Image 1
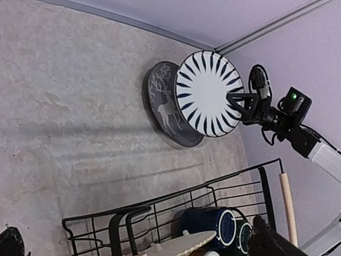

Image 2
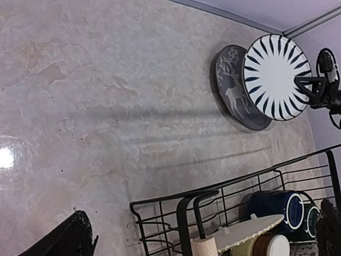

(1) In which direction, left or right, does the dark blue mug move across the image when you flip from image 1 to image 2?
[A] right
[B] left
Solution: A
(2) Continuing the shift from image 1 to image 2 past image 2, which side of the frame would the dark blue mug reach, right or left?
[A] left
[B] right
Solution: B
